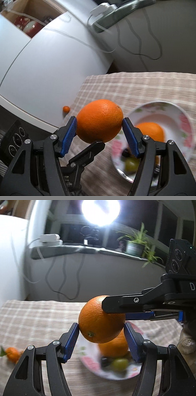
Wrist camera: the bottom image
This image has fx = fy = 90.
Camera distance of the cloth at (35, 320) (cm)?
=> 23.6 cm
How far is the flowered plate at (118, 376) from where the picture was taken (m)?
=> 0.125 m
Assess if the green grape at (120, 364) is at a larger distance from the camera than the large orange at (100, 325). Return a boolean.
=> true
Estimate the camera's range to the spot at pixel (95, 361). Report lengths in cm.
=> 16.0 cm
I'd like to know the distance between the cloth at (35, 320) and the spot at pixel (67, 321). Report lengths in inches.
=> 4.2 in
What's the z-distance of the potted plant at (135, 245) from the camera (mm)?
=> 575 mm
